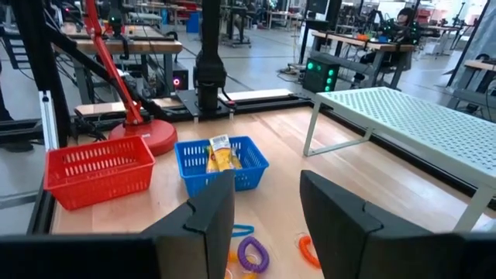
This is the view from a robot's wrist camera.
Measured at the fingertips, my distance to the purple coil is 0.253 meters.
